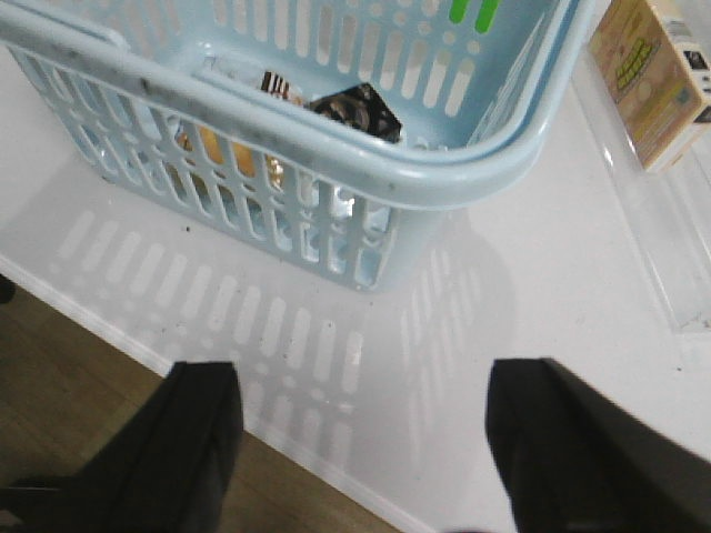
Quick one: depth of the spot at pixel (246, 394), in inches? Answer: 13.6 in.
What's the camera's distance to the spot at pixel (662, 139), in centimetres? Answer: 43.0 cm, roughly.
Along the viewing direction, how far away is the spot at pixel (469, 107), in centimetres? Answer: It's roughly 41.8 cm from the lens.
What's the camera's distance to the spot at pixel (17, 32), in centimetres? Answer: Its depth is about 23.8 cm.
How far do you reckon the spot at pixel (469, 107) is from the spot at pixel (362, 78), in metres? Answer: Looks like 0.092 m.
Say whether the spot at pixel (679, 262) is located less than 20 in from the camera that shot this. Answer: yes
